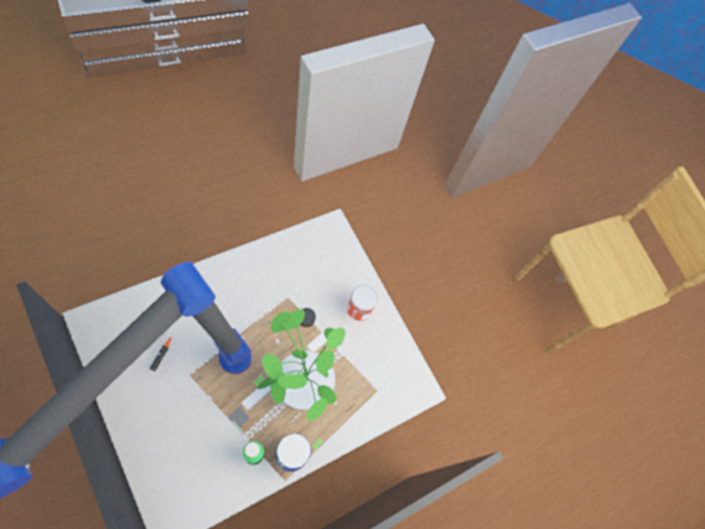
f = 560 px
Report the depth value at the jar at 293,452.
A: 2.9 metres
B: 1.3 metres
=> B
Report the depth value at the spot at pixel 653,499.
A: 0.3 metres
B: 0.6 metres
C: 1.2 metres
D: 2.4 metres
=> D
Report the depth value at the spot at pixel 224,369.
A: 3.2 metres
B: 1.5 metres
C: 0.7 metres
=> B
